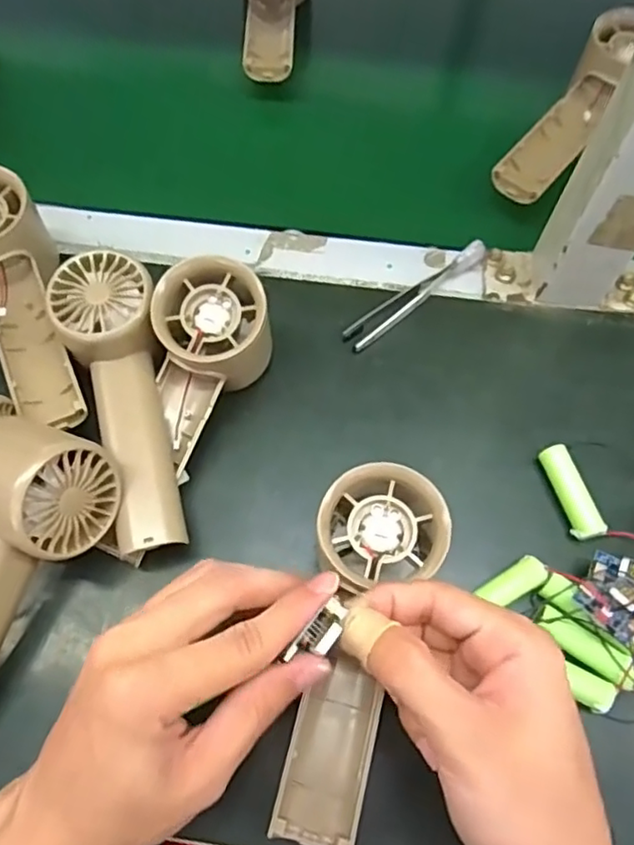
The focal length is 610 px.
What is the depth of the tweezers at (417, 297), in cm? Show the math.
Edge pixels: (347, 342), (484, 243)
Physical size across the line of sight ≈ 10.0 cm
Size in the image = √((484 - 347)² + (342 - 243)²) = 169 px
Distance from the camera = focal length · physical size / size in the image = 610 · 10.0 / 169 = 36.1 cm
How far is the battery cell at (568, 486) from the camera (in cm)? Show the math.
Edge pixels: (546, 447), (593, 538)
Physical size across the line of sight ≈ 5.3 cm
Size in the image = √((593 - 546)² + (538 - 447)²) = 102 px
Distance from the camera = focal length · physical size / size in the image = 610 · 5.3 / 102 = 31.7 cm
